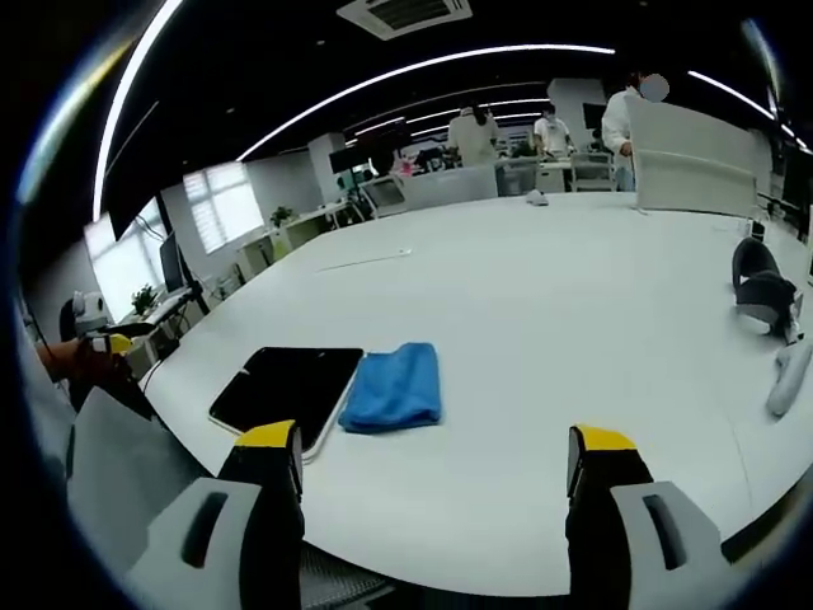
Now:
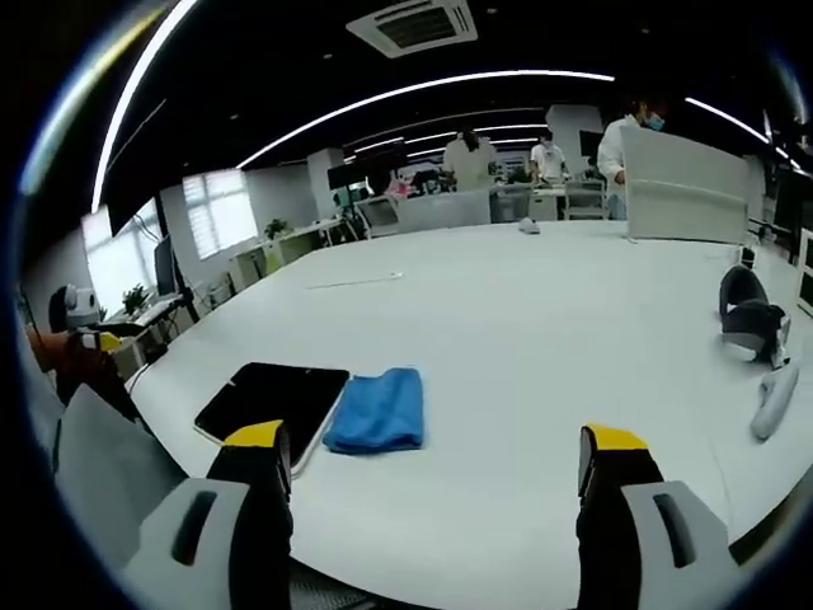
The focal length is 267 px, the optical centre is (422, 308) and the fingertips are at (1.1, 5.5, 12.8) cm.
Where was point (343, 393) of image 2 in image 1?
[357, 372]
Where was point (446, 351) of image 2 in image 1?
[460, 325]
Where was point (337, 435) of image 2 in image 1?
[352, 414]
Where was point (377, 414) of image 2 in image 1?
[392, 393]
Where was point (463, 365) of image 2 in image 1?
[477, 338]
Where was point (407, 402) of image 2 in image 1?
[422, 378]
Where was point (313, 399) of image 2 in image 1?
[326, 381]
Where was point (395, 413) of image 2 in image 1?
[410, 391]
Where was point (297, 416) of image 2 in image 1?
[312, 399]
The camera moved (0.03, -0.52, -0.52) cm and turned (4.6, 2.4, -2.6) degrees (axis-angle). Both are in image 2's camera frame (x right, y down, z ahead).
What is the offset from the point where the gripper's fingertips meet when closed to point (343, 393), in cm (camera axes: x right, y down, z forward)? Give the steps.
Same point in image 1: (357, 372)
Lens distortion: small
Without the rotation = (357, 372) rotated by (-4.6, -2.4, 2.6) degrees = (340, 393)
Disparity in x = 340 − 343 = -3 px, too small to triangulate
Estimated depth ≈ 28.7 cm
Right of the camera ≈ -9.0 cm
Down from the camera ≈ 9.7 cm
From the fingertips = (right, down, depth) − fingertips = (-9.0, 9.7, 28.7) − (1.1, 5.5, 12.8) = (-10.1, 4.2, 15.9) cm
Between the fingers? no
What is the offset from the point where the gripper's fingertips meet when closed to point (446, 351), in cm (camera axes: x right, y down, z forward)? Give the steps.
Same point in image 1: (460, 325)
Lens distortion: small
Without the rotation = (460, 325) rotated by (-4.6, -2.4, 2.6) degrees = (448, 348)
Disparity in y = 348 − 351 = -3 px, too small to triangulate
Estimated depth ≈ 34.4 cm
Right of the camera = (x − centre x) × depth ÷ focal length = (446 − 422) × 34.4 ÷ 267 = 3.1 cm
Down from the camera = (y − centre y) × depth ÷ focal length = (351 − 308) × 34.4 ÷ 267 = 5.5 cm
From the fingertips = (right, down, depth) − fingertips = (3.1, 5.5, 34.4) − (1.1, 5.5, 12.8) = (2.0, 0.0, 21.6) cm
Between the fingers? no
